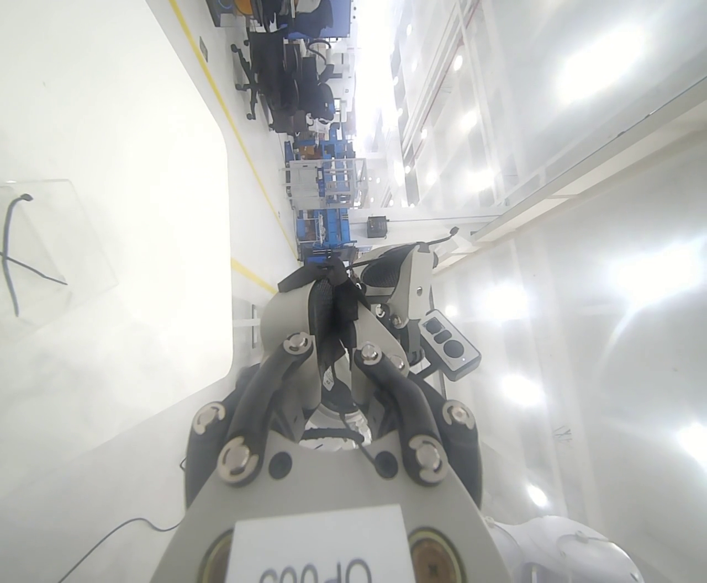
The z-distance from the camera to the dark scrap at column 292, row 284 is 14 cm.
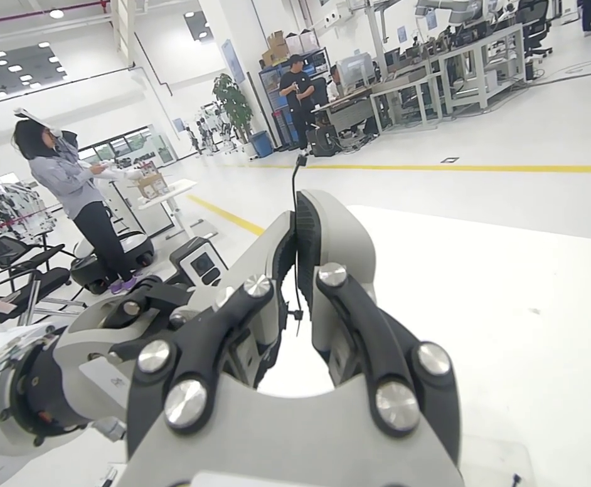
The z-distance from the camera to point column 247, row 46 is 432 cm.
